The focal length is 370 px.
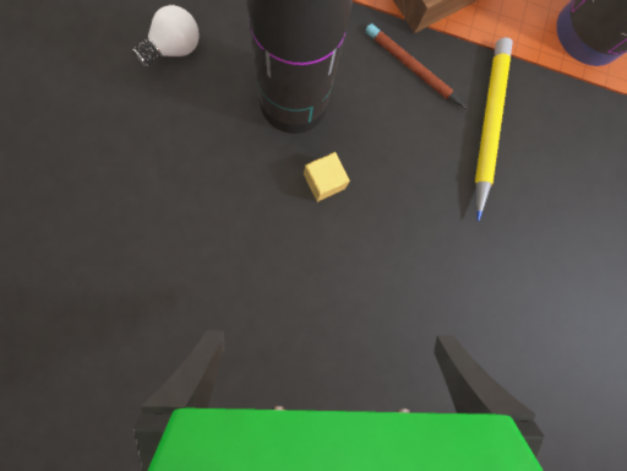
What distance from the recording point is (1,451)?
23.1 centimetres

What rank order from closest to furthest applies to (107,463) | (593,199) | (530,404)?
(107,463) → (530,404) → (593,199)

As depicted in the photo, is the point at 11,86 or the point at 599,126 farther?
the point at 599,126

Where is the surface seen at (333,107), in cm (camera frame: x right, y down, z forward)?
(1.5, -9.8, 28.1)

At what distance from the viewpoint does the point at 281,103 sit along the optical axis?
23.3 centimetres

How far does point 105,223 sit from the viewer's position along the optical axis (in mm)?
255

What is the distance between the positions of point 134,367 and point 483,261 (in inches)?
10.08

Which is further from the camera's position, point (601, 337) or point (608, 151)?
point (608, 151)

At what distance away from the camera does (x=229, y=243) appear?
26.0cm

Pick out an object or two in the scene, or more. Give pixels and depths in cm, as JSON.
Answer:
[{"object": "pen", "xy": [413, 64], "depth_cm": 28.3}, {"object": "marker", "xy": [492, 122], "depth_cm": 27.5}, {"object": "bulb", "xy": [169, 36], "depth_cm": 25.0}, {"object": "block", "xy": [326, 177], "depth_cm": 24.9}]

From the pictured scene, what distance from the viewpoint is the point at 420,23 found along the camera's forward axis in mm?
283

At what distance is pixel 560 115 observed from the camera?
296 mm

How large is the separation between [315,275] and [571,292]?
0.193 m

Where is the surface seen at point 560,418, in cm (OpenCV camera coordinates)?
(17.6, 13.1, 26.3)

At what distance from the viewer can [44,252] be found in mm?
249

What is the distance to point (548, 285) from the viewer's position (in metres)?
0.275

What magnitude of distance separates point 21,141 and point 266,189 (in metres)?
0.174

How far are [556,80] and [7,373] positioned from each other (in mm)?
454
